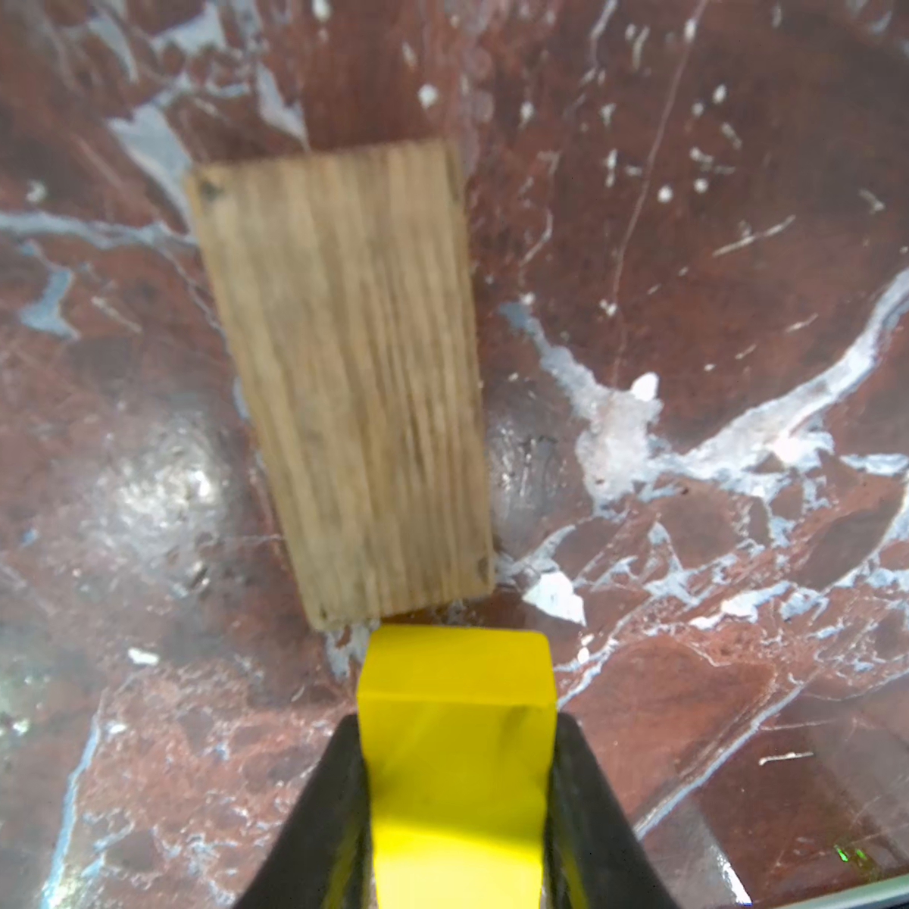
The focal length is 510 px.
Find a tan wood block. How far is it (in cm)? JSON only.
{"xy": [349, 379], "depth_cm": 6.5}
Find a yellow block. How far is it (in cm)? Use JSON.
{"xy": [455, 810], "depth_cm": 8.3}
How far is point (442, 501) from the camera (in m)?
0.074
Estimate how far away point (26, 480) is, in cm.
7.5
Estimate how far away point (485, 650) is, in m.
0.083
